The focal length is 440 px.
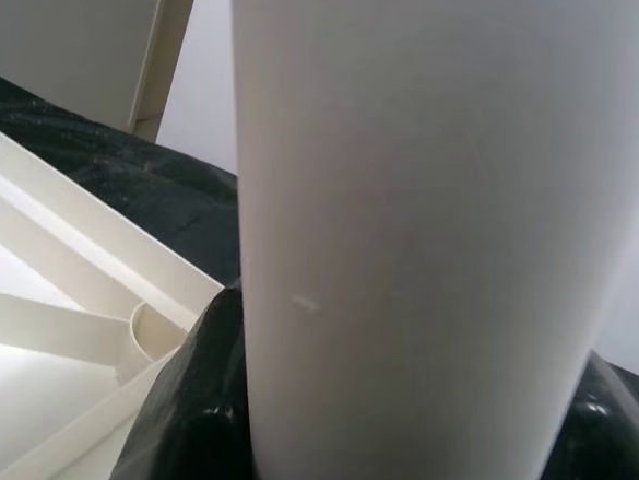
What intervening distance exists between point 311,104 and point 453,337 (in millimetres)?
32

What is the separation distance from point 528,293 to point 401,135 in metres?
0.025

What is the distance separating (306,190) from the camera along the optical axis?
0.051 metres

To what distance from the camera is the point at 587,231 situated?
0.051m

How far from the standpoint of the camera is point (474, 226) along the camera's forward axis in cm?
4.8

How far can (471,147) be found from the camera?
4.4 cm

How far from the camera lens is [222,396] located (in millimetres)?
59

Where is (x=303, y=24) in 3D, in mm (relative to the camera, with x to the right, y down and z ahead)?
(-2, -23, 45)

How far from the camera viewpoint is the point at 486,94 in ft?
0.140

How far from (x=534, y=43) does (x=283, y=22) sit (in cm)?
2.6

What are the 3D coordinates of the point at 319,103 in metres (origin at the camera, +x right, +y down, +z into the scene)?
(0.000, -0.015, 0.047)

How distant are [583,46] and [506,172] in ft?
0.045

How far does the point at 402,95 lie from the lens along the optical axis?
0.043 metres

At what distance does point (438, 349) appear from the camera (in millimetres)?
54

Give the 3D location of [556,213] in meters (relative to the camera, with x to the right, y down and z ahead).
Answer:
(0.026, -0.003, 0.048)

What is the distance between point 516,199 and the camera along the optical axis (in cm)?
4.7
